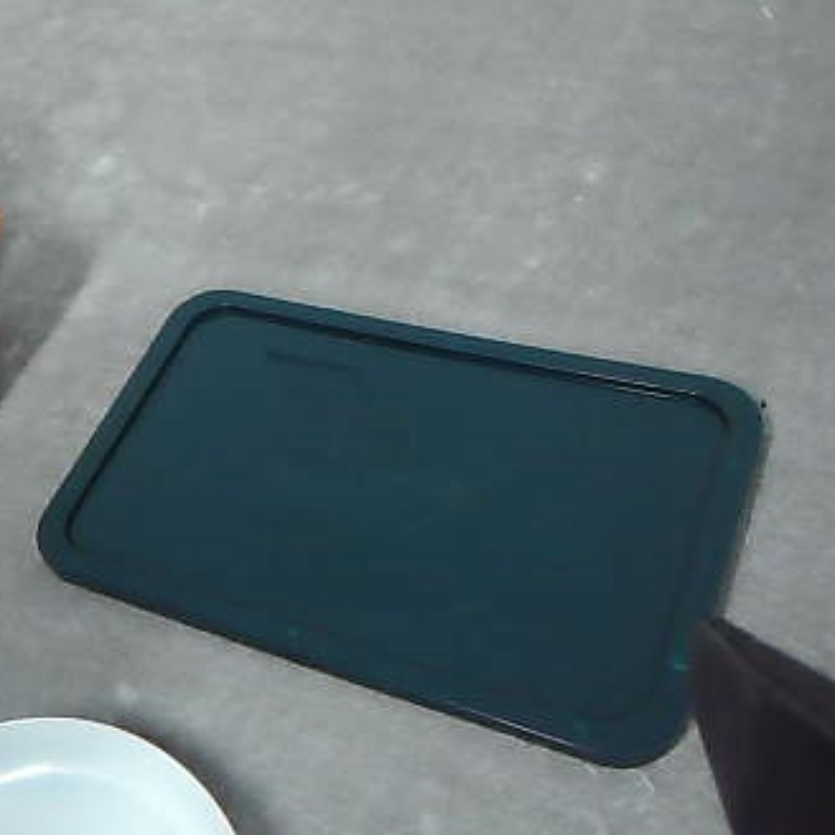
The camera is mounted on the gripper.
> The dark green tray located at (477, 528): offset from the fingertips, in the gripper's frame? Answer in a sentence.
The gripper should go 8.1 cm right, 14.2 cm down and 29.1 cm forward.
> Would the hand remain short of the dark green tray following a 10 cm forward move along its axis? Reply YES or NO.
YES
